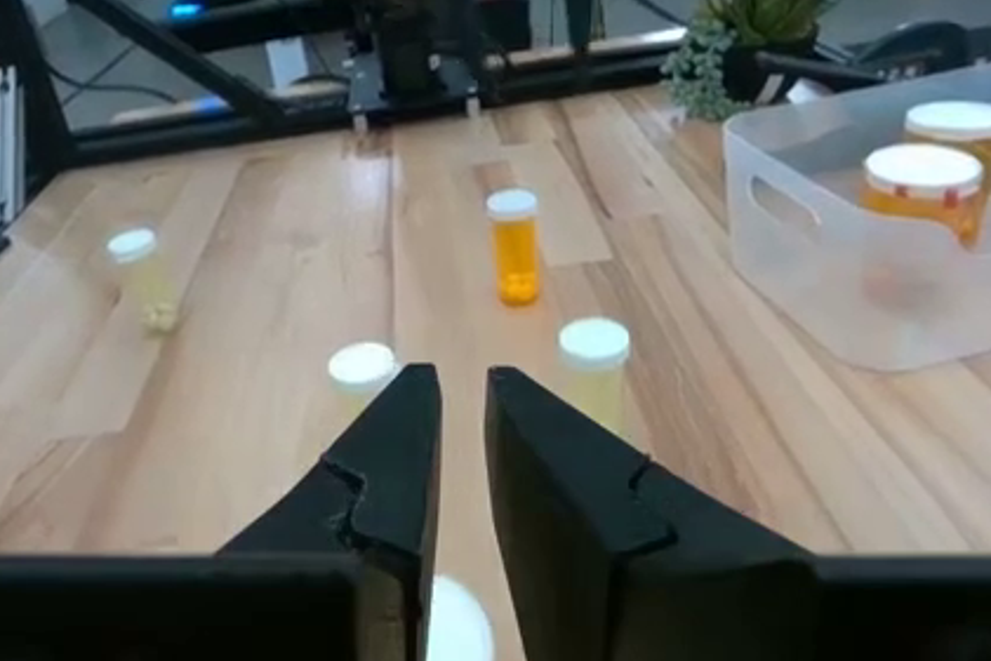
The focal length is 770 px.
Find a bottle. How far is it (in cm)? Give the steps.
Position in the image: (509, 203)
Opposite edges: (511, 189), (515, 304)
Size in pixels = √((515 - 511)² + (304 - 189)²) = 115 px
Actual size ≈ 6.6 cm
Distance from the camera = focal length · actual size / size in pixels = 770 · 6.6 / 115 = 44.2 cm
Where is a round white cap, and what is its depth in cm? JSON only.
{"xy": [933, 172], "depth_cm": 34.4}
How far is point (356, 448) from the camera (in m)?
0.078
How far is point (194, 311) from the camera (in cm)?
47.4
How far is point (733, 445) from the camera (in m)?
0.315
